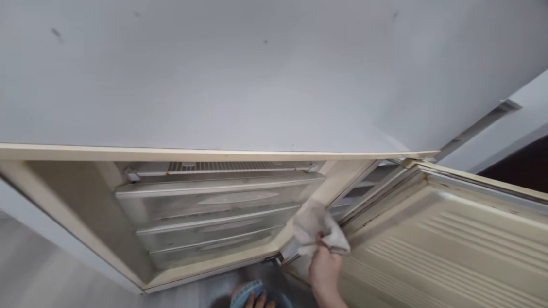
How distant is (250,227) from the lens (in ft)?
1.449

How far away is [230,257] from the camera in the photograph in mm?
537

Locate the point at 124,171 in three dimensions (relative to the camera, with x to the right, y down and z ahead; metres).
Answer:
(-0.228, 0.036, 0.205)

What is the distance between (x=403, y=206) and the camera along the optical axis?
28.0 cm

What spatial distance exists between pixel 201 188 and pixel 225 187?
0.129 feet

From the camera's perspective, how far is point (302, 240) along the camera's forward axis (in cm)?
36.7

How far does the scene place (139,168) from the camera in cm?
23.0

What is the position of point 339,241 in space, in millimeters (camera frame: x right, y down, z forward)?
(121, 218, 295)

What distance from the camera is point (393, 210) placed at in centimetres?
29.2

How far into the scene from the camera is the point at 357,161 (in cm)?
32.3

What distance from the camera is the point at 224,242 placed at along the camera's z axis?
43.5 centimetres

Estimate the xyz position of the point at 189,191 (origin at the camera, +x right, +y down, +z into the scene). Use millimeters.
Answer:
(-137, 81, 230)

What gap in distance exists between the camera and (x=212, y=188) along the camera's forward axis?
0.813 ft
